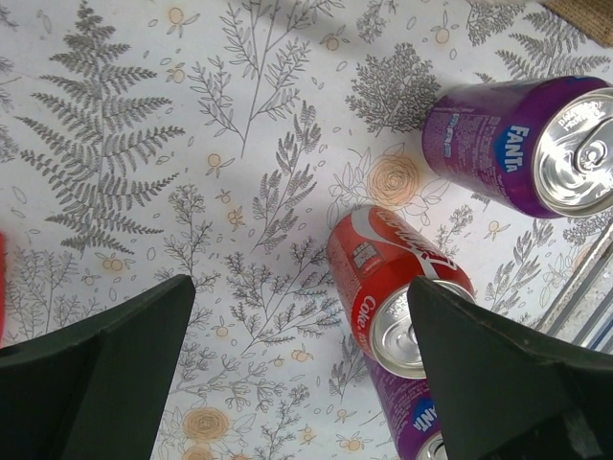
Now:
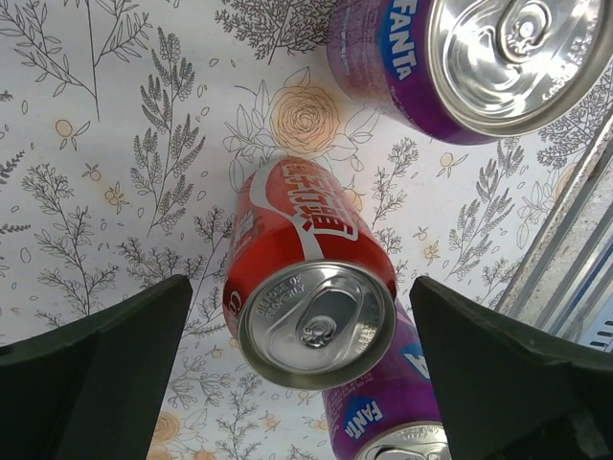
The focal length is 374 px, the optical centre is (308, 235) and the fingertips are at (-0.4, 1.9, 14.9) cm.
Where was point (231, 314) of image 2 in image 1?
[362, 313]
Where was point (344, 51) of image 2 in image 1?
[449, 141]
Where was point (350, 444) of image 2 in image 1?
[414, 438]
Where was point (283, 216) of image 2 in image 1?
[401, 247]
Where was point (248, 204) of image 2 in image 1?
[357, 237]
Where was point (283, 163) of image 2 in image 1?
[375, 210]
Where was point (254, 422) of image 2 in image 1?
[293, 433]
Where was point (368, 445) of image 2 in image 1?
[430, 439]
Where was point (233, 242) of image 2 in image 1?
[352, 264]
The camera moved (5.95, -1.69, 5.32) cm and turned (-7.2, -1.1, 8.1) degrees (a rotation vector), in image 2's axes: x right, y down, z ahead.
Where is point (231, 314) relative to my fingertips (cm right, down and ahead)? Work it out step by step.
In image 1: (362, 313)
Lens distortion: small
Corrected for the turn = (362, 313) rotated by (7.2, 1.1, -8.1) degrees = (375, 257)
Shift in x = 375 − 231 = 144 px
Pixels from centre = 375 − 308 = 67 px
Depth = (focal length × move right − pixels from centre × move ahead) / shift = (374 × 5.95 − 67 × 5.32) / 144 = (2225.3 − 356.44) / 144 = 1868.86 / 144 = 13.0 cm
Right of the camera = (x − centre x) × depth / focal length = (231 − 308) × 13.0 / 374 = -2.7 cm
Down from the camera = (y − centre y) × depth / focal length = (314 − 235) × 13.0 / 374 = 2.7 cm
Offset = (right, down, depth) − fingertips = (-2.7, 2.7, 13.0) − (-0.4, 1.9, 14.9) = (-2.3, 0.8, -1.9) cm
Between the fingers? maybe
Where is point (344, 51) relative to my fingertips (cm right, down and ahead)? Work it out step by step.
In image 1: (449, 141)
Lens distortion: small
Corrected for the turn = (449, 141) rotated by (7.2, 1.1, -8.1) degrees = (445, 67)
Shift in x = 445 − 344 = 101 px
Pixels from centre = 445 − 308 = 137 px
Depth = (focal length × move right − pixels from centre × move ahead) / shift = (374 × 5.95 − 137 × 5.32) / 101 = (2225.3 − 728.84) / 101 = 1496.46 / 101 = 14.8 cm
Right of the camera = (x − centre x) × depth / focal length = (344 − 308) × 14.8 / 374 = 1.4 cm
Down from the camera = (y − centre y) × depth / focal length = (51 − 235) × 14.8 / 374 = -7.3 cm
Offset = (right, down, depth) − fingertips = (1.4, -7.3, 14.8) − (-0.4, 1.9, 14.9) = (1.8, -9.2, -0.1) cm
Between the fingers? no
